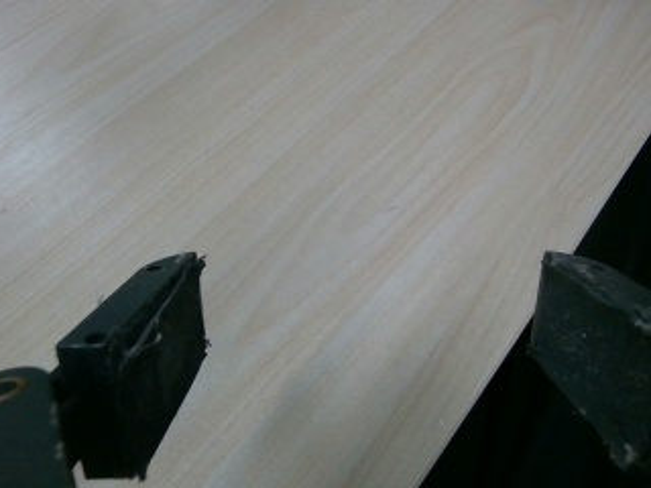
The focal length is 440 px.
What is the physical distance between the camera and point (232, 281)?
0.502 feet

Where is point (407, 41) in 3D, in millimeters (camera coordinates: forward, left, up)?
(219, -41, 101)

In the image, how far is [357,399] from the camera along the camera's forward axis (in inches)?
5.05

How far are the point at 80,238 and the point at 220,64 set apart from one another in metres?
0.111

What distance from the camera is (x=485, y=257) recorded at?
14.9 centimetres

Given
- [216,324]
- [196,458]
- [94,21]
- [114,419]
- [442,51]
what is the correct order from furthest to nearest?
[94,21], [442,51], [216,324], [196,458], [114,419]

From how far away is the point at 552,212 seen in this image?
156 mm

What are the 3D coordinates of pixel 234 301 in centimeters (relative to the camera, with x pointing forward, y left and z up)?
(14.9, 3.0, -2.0)

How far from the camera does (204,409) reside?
0.131m

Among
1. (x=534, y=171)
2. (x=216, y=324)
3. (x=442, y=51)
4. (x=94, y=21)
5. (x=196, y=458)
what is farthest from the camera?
(x=94, y=21)

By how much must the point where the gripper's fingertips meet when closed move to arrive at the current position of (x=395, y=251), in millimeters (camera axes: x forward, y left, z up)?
(41, -12, 4)

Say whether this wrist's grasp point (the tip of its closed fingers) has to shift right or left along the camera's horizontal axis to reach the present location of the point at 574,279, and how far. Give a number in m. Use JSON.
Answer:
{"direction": "right", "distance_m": 0.034}

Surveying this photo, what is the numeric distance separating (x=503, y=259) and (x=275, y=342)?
81 millimetres

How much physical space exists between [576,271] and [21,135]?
0.233 m

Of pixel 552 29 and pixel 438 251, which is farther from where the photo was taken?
pixel 552 29

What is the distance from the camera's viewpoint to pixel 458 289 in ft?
0.471

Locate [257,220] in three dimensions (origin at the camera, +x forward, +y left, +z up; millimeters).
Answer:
(166, 26, 9)

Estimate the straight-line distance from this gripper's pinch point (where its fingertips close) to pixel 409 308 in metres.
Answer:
0.036

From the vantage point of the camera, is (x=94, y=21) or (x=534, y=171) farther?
(x=94, y=21)

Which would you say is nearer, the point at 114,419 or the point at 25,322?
the point at 114,419

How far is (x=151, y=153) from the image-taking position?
191 mm

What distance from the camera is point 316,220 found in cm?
16.4

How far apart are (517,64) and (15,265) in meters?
0.228

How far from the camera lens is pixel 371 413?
0.126 metres

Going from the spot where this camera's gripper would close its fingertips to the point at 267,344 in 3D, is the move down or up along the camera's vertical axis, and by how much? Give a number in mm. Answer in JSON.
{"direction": "down", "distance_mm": 25}

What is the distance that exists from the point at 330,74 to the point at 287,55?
0.090ft

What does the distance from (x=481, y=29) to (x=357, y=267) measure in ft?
0.495
